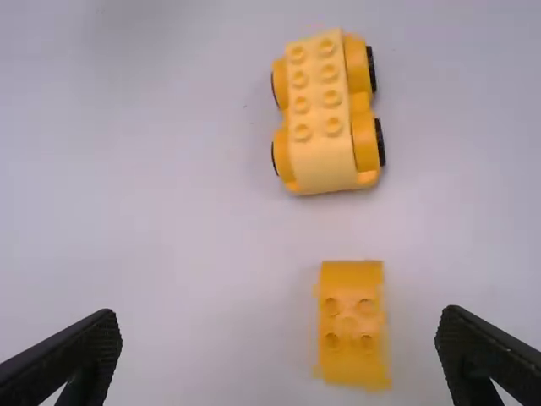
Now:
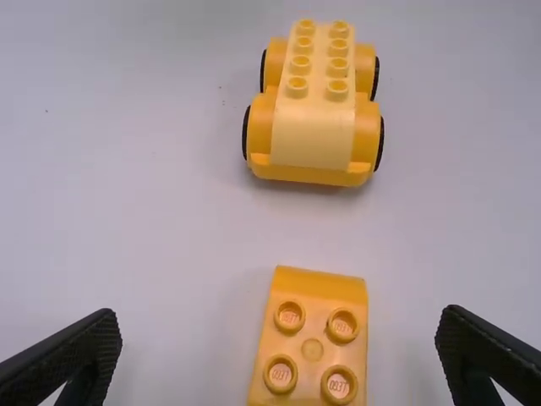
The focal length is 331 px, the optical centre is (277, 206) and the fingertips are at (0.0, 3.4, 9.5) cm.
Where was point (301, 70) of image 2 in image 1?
[302, 111]
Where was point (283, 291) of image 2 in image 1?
[326, 287]
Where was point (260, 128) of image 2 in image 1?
[285, 161]
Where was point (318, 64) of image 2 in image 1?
[314, 98]
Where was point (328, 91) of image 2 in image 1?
[326, 131]
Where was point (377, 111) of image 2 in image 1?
[371, 118]
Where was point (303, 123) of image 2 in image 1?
[313, 162]
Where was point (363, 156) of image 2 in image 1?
[368, 165]
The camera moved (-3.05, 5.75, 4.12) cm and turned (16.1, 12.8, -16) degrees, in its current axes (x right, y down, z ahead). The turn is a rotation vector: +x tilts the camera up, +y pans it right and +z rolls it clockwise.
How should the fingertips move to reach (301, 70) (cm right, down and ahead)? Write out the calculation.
Same point in image 1: (302, 111)
Lens distortion: small
With the camera's turn undone = (302, 111) rotated by (-16.1, -12.8, 16) degrees = (240, 206)
Disparity in y = 206 − 70 = 136 px
Pixels from centre = 206 − 206 = 0 px
Depth = (focal length × move down − pixels from centre × move ahead) ÷ disparity = (331 × 5.75 − 0 × 4.12) ÷ 136 = (1903.25 − 0) ÷ 136 = 1903.25 ÷ 136 = 14.0 cm
Right of the camera = (x − centre x) × depth ÷ focal length = (301 − 277) × 14.0 ÷ 331 = 1.0 cm
Down from the camera = (y − centre y) × depth ÷ focal length = (70 − 206) × 14.0 ÷ 331 = -5.8 cm
Offset = (right, down, depth) − fingertips = (1.0, -5.8, 14.0) − (0.0, 3.4, 9.5) = (1.0, -9.2, 4.5) cm
Between the fingers? no
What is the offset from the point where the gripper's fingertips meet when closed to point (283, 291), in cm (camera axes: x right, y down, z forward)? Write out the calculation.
Same point in image 1: (326, 287)
Lens distortion: small
With the camera's turn undone = (326, 287) rotated by (-16.1, -12.8, 16) degrees = (212, 396)
Disparity in y = 396 − 291 = 105 px
Pixels from centre = 396 − 206 = 190 px
Depth = (focal length × move down − pixels from centre × move ahead) ÷ disparity = (331 × 5.75 − 190 × 4.12) ÷ 105 = (1903.25 − 782.8) ÷ 105 = 1120.45 ÷ 105 = 10.7 cm
Right of the camera = (x − centre x) × depth ÷ focal length = (283 − 277) × 10.7 ÷ 331 = 0.2 cm
Down from the camera = (y − centre y) × depth ÷ focal length = (291 − 206) × 10.7 ÷ 331 = 2.7 cm
Offset = (right, down, depth) − fingertips = (0.2, 2.7, 10.7) − (0.0, 3.4, 9.5) = (0.2, -0.7, 1.2) cm
Between the fingers? maybe
